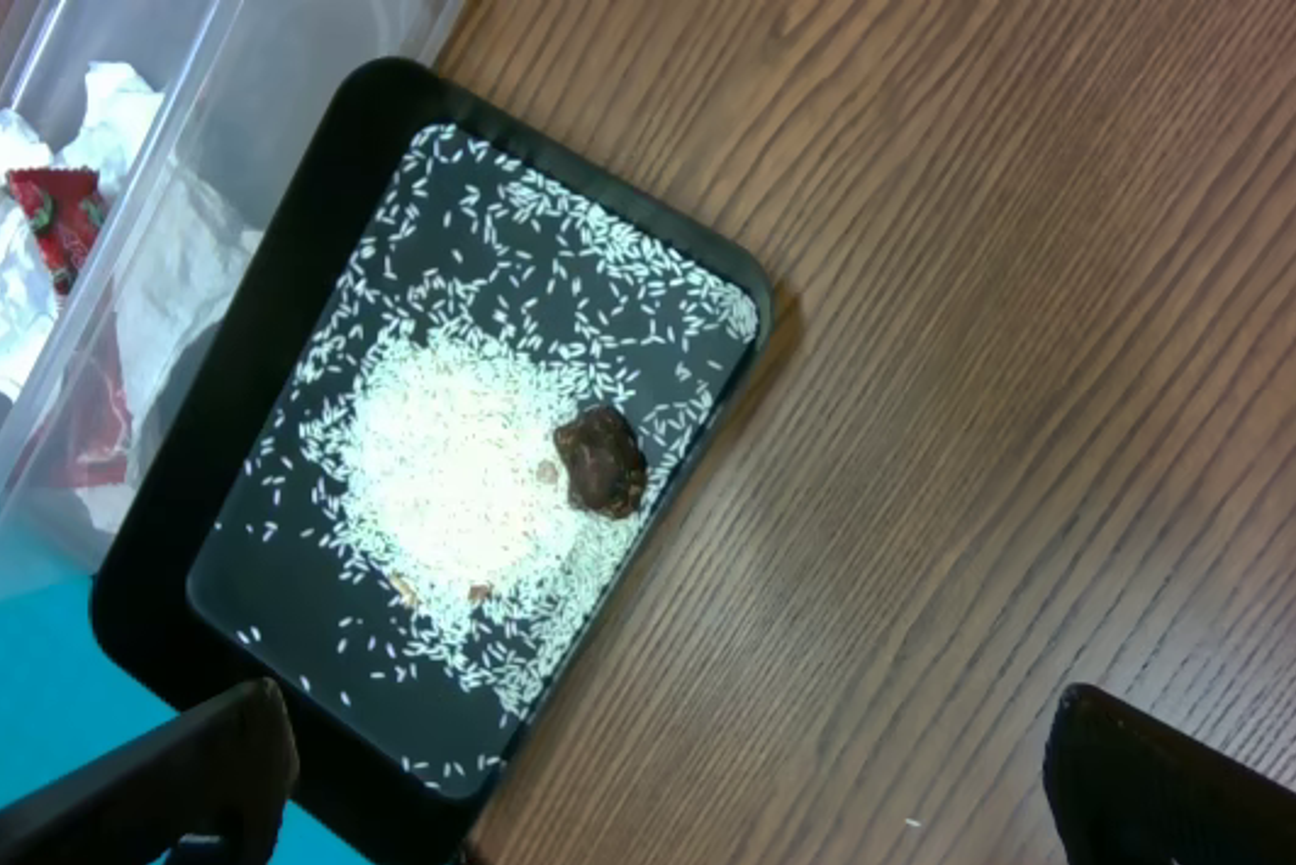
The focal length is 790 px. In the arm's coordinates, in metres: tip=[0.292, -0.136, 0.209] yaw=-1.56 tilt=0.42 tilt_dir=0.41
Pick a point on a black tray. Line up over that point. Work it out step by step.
Black tray: at (188, 649)
Where the gripper would land: (763, 499)
Offset right in the picture ≈ -0.251 m
Offset up in the picture ≈ -0.072 m
Picture right, in the arm's axes = (cos(yaw), sin(yaw)) = (cos(-1.56), sin(-1.56)) = (0.011, -1.000)
Picture up, in the arm's axes = (-sin(yaw), cos(yaw)) = (1.000, 0.011)
Move = offset right · picture right + offset up · picture up = -0.251 · (0.011, -1.000) + (-0.072) · (1.000, 0.011) = (-0.075, 0.250) m
Target = tip + move = (0.292, -0.136) + (-0.075, 0.250) = (0.217, 0.114) m
Length of the move = √((-0.075)² + 0.250²) = 0.261 m
Lined up before the move (within 0.02 m)? 0.261 ≥ 0.02, so no
